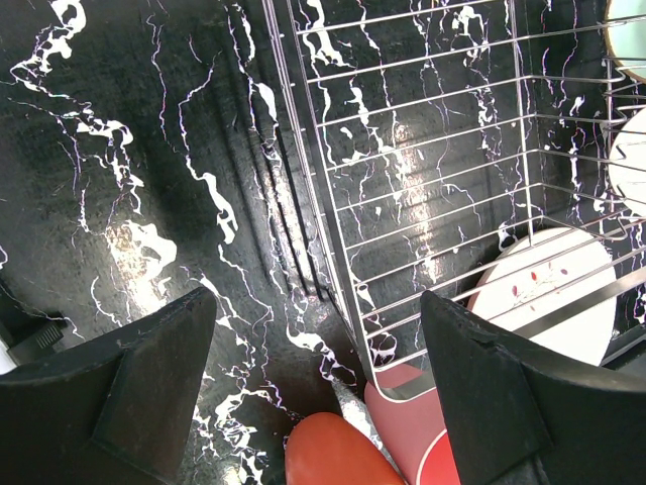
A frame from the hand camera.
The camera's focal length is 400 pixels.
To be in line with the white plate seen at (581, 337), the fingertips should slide 28.6 cm right.
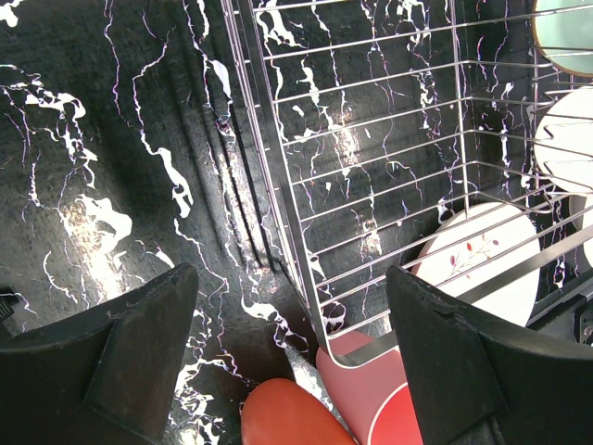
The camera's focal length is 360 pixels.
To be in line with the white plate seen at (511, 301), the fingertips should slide 26.3 cm right.
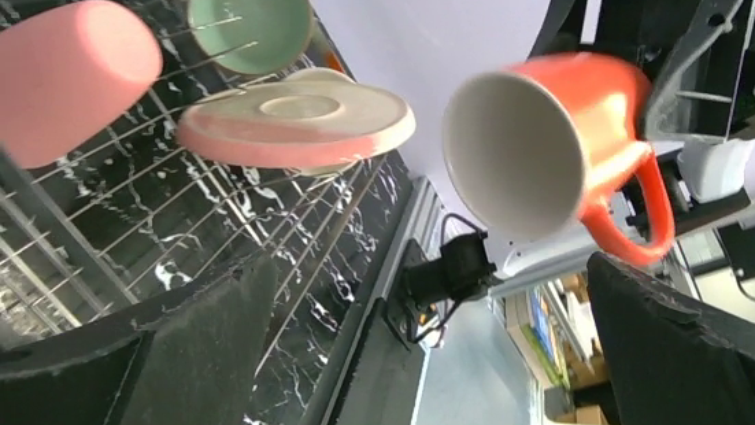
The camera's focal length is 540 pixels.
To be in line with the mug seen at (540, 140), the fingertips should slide 4.5 cm right.
